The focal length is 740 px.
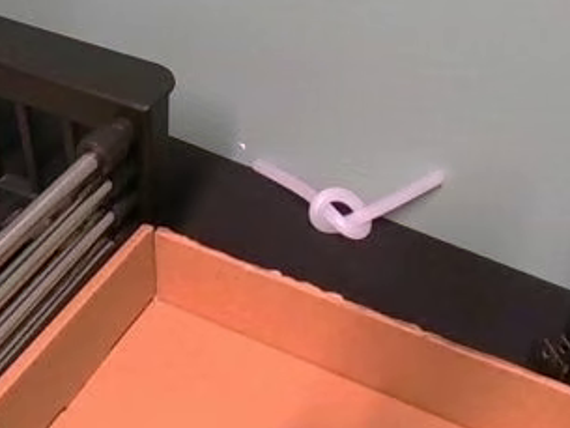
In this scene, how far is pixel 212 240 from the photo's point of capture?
0.35 meters

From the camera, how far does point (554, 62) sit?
0.29 meters

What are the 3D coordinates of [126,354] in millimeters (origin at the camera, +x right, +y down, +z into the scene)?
(-65, 57, 297)

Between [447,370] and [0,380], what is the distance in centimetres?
15.8

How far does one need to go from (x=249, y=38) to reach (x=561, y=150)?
0.492ft

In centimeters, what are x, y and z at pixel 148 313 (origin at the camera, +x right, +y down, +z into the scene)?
(-5.9, 4.3, 31.5)

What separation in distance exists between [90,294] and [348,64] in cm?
15.4

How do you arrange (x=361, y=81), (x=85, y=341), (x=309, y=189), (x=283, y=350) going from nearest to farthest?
(x=85, y=341) < (x=283, y=350) < (x=361, y=81) < (x=309, y=189)

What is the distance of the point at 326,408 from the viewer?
0.29m

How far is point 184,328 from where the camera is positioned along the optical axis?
31.0 centimetres

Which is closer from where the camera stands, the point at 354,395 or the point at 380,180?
the point at 354,395

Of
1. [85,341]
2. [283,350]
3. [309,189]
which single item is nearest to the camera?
[85,341]

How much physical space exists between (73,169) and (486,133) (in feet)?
0.57

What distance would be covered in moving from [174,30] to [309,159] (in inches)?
3.64

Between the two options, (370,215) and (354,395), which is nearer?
(354,395)

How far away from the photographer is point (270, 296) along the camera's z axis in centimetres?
29.1

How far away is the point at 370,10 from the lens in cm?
31.5

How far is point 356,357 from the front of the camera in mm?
289

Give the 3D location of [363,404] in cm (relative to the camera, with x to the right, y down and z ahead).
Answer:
(3.1, 7.6, 28.9)

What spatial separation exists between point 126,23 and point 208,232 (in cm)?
11.9

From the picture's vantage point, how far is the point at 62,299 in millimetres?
276

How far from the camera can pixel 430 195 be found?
354 millimetres

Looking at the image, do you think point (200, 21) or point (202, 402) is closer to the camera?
point (202, 402)
